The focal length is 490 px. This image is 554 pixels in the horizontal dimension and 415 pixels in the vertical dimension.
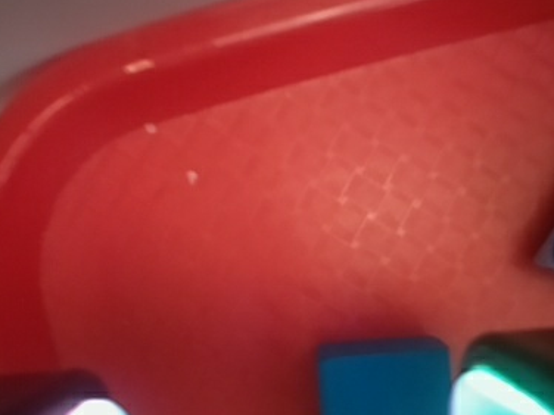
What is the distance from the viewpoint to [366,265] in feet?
0.393

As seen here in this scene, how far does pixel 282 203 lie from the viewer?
121 mm

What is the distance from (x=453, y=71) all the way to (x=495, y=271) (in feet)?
0.170

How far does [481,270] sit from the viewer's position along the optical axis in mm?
119

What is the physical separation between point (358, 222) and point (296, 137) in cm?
2.6

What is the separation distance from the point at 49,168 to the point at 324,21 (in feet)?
0.238

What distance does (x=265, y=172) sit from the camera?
12.1 centimetres

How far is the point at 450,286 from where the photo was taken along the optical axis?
0.119 m

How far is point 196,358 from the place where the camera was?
0.389 feet

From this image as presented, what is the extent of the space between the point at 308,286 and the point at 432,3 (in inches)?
2.84

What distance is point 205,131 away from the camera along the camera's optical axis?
12.2cm

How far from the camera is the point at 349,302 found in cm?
11.9

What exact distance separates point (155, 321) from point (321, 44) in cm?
7.8

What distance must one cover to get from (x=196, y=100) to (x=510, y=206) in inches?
3.25

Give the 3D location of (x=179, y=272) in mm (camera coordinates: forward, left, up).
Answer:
(120, 24, -16)

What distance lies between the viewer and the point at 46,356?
0.117 meters

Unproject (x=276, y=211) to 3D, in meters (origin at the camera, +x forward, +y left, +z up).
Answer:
(0.121, 0.000, -0.001)

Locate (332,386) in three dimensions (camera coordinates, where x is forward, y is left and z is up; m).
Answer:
(0.108, -0.012, -0.041)
